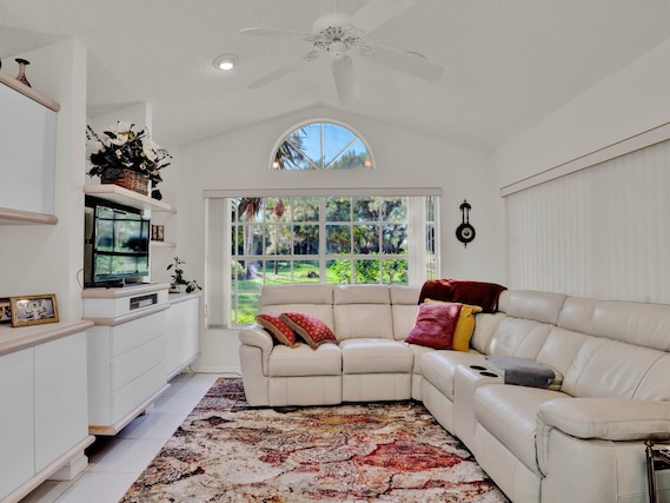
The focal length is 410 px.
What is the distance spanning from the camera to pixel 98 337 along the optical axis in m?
2.43

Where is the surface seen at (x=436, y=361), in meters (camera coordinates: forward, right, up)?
(3.17, 0.77, -0.84)

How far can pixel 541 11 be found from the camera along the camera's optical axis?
2370 mm

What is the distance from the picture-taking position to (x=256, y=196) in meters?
4.58

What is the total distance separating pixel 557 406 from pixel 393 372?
1868 mm

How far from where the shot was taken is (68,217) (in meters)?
2.37

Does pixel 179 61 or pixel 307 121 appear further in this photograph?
pixel 307 121

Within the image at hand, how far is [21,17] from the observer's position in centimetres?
211

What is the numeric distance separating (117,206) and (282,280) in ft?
6.65

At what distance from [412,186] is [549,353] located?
2.43m

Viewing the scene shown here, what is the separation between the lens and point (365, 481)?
7.46ft

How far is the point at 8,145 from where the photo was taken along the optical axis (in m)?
2.01

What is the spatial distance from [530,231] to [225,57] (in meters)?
3.11

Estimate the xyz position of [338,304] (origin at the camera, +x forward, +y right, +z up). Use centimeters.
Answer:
(421, 3, -54)

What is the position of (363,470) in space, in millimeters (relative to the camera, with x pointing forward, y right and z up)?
(2388, 162, -1269)

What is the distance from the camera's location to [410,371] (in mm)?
3516

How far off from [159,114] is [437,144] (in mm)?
2943

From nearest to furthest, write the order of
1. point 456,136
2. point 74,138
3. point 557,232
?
1. point 74,138
2. point 557,232
3. point 456,136

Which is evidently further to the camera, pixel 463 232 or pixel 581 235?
pixel 463 232

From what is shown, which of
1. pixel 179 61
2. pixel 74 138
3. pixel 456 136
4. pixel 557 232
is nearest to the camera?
pixel 74 138

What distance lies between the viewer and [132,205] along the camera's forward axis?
3.31 meters

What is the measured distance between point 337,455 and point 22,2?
304 centimetres

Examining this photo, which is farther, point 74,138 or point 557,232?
point 557,232
